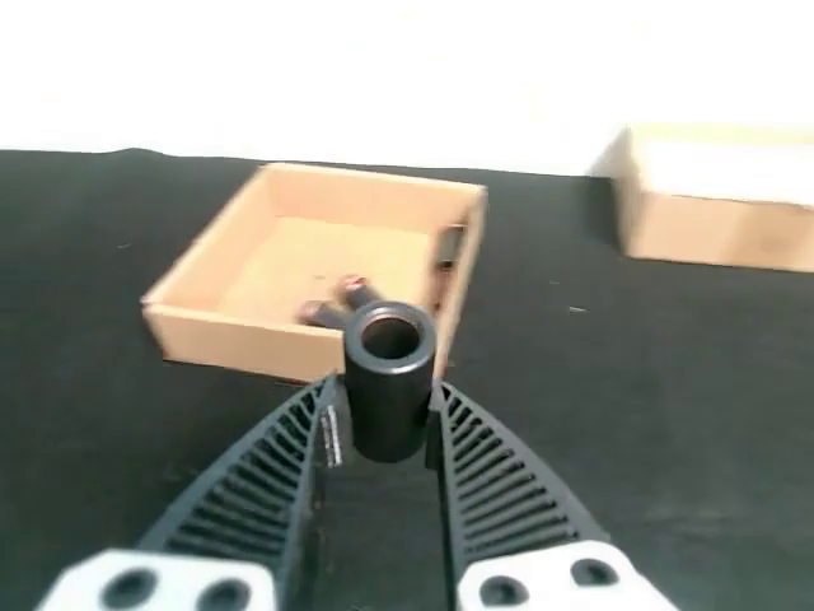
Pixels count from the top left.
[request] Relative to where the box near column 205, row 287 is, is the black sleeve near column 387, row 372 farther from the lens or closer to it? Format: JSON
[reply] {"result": "closer"}
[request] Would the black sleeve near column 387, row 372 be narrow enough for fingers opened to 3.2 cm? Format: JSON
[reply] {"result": true}
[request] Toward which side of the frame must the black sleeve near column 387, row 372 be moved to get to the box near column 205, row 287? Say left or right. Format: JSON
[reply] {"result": "left"}
